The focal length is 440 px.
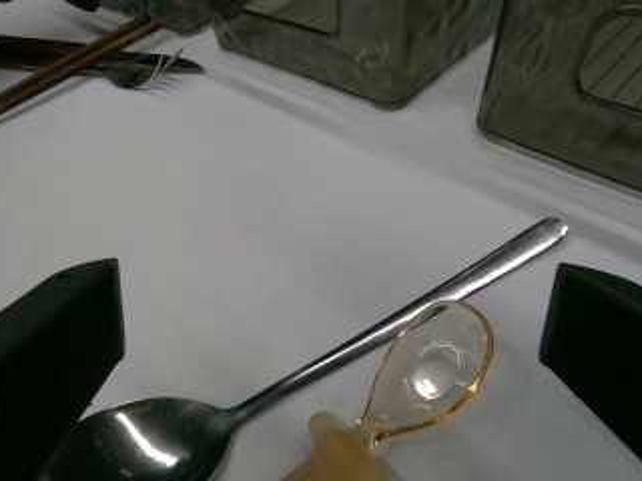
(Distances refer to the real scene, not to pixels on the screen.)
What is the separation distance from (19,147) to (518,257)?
26.8 centimetres

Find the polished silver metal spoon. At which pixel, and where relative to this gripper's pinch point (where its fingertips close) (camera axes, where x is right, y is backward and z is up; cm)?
[313, 369], offset (-0.2, -2.7, -3.5)

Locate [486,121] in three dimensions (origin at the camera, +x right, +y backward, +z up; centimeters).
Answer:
(7.3, -20.0, 5.3)

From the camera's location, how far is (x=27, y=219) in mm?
201

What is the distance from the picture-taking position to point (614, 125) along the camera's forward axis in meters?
0.165

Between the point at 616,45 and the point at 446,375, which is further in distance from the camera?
the point at 616,45

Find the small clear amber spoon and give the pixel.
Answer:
[422,377]

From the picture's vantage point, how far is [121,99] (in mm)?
264

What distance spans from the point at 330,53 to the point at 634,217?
154 mm

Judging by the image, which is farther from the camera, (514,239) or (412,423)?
(514,239)

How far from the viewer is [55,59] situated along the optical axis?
29.6 centimetres

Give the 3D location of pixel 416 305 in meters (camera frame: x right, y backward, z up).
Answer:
(0.032, -0.152, -0.022)

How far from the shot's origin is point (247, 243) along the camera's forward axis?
178 millimetres

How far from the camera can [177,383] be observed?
0.141 metres

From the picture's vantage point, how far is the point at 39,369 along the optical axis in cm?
6.2

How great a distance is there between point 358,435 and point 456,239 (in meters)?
0.083

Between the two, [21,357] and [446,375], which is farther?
[446,375]

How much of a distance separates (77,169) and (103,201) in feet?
0.118

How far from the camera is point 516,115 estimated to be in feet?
0.618
